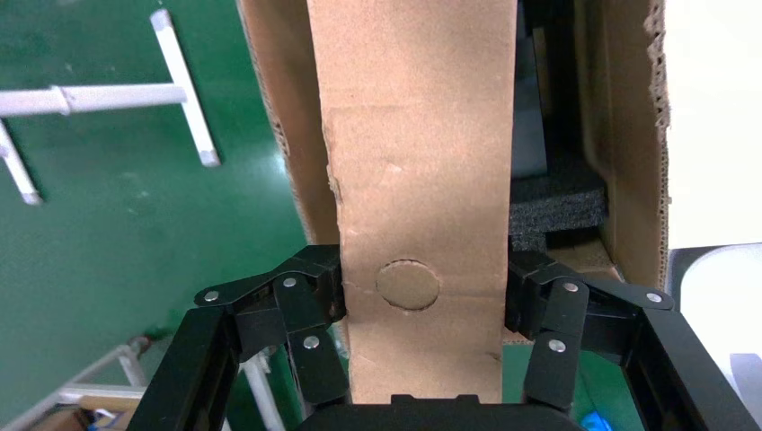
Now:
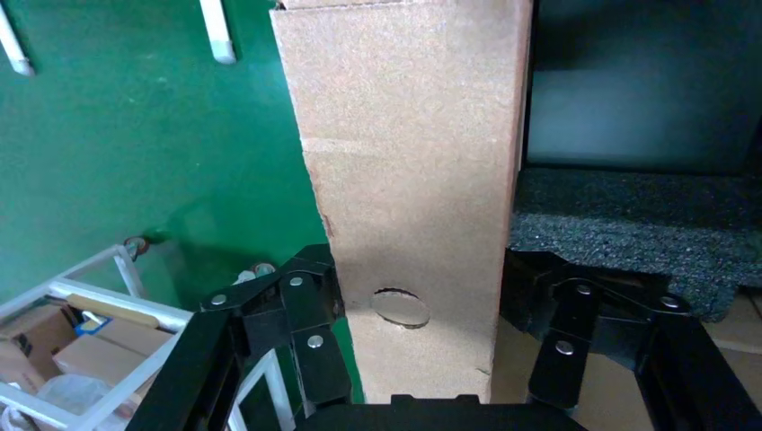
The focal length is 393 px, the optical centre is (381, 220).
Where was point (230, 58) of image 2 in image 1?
[215, 162]
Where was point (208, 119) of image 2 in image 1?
[200, 216]
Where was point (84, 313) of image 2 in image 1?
[97, 411]
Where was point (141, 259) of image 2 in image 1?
[145, 356]
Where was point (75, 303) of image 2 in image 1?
[88, 403]
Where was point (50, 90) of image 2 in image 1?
[57, 214]
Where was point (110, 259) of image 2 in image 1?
[115, 361]
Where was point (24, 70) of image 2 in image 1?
[34, 201]
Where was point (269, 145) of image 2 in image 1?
[254, 229]
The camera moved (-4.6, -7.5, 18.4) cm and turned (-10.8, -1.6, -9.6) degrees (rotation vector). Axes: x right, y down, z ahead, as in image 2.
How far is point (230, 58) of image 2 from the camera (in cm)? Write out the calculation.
In image 1: (215, 162)
Lens distortion: small
Corrected for the turn = (215, 162) rotated by (10.8, 1.6, 9.6) degrees = (238, 57)
Shift in x = 238 - 230 = 8 px, too small to triangulate
Depth ≈ 112.7 cm
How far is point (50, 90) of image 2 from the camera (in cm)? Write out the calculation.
In image 1: (57, 214)
Lens distortion: small
Corrected for the turn = (57, 214) rotated by (10.8, 1.6, 9.6) degrees = (76, 86)
Shift in x = 76 - 50 = 26 px
Pixels from centre = 76 - 381 = -305 px
Depth = (focal length × move right - pixels from centre × move ahead) / shift = (393 × (-4.6) - (-305) × 18.4) / 26 = (-1807.8 - (-5612)) / 26 = 3804.2 / 26 = 146.3 cm
